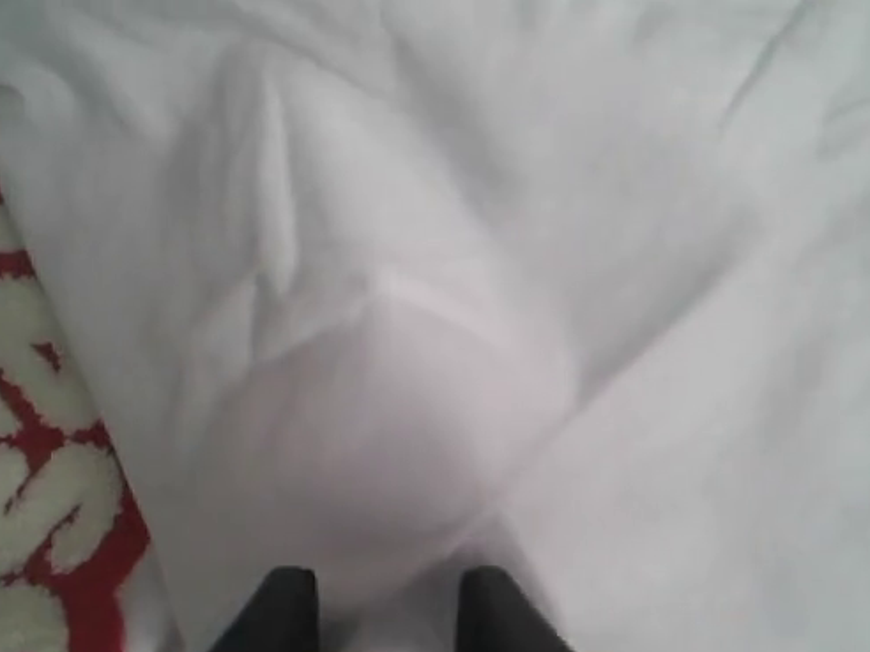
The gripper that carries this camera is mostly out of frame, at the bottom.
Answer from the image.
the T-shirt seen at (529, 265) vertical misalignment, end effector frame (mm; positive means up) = 37
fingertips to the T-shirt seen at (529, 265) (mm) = 74
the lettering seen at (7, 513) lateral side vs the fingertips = left
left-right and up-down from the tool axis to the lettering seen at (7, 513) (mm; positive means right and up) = -87, -28
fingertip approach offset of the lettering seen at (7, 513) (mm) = 83
